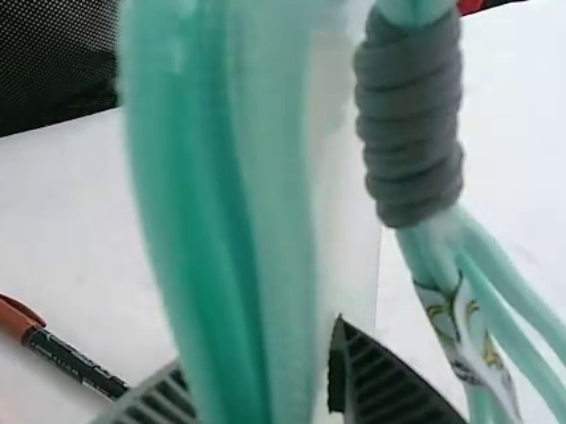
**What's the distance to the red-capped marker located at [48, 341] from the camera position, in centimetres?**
29.4 cm

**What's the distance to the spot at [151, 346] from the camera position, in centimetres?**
30.3 cm

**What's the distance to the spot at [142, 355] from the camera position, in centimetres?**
30.0 cm

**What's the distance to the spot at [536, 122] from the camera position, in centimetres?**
41.2 cm

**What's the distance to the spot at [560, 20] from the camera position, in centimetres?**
51.2 cm

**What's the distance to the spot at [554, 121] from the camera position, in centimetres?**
41.2 cm

